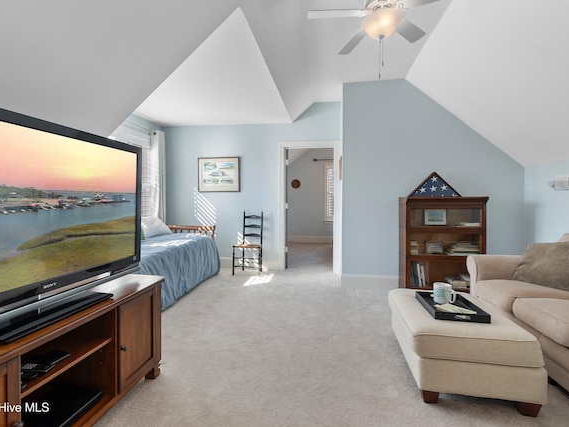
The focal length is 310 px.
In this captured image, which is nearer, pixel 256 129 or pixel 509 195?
pixel 509 195

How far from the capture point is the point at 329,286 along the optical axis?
4.05m

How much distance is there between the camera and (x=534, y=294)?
2.20 m

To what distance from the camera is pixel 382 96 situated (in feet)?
12.9

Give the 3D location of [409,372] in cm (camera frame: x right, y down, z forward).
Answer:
(81, 103, 203)

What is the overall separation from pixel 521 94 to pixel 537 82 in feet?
0.79

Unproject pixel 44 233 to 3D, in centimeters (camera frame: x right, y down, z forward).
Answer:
(-104, 9, 132)

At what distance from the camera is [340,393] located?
181 centimetres

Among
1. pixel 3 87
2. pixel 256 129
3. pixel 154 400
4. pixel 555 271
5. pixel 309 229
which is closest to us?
pixel 3 87

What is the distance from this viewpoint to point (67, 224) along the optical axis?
1.44 meters

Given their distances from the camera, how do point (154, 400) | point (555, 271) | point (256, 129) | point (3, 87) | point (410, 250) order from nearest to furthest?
point (3, 87)
point (154, 400)
point (555, 271)
point (410, 250)
point (256, 129)

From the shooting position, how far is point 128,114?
2202mm

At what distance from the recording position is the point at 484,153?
3.80 meters

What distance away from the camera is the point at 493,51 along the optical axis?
2522 millimetres

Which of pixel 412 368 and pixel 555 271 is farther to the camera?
pixel 555 271

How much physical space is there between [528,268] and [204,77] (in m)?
3.32

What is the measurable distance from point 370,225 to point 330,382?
2.40 meters

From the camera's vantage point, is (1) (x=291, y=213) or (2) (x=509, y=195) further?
(1) (x=291, y=213)

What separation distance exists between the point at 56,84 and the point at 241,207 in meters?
3.56

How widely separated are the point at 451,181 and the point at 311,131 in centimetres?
209

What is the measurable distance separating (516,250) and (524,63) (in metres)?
2.31

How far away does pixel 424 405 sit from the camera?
172 centimetres

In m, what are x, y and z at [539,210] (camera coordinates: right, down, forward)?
(2.81, -0.03, 3.49)
